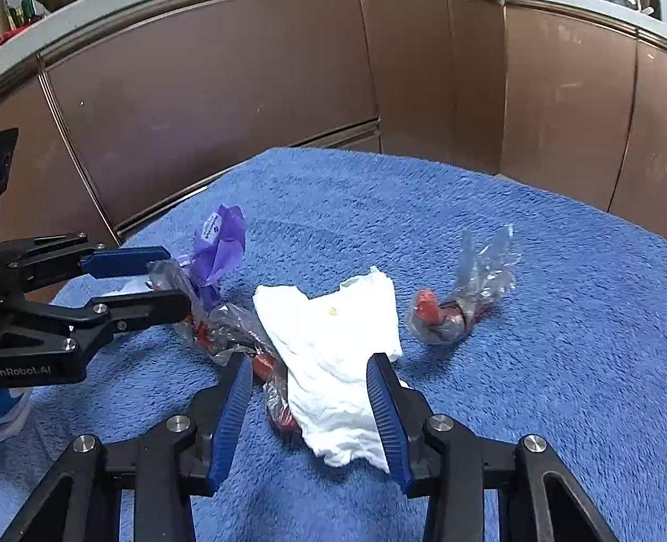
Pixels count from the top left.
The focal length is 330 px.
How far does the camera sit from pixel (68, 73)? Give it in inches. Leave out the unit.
11.0
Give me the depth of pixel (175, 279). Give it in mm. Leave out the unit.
174
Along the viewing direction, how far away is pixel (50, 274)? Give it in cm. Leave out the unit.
14.5
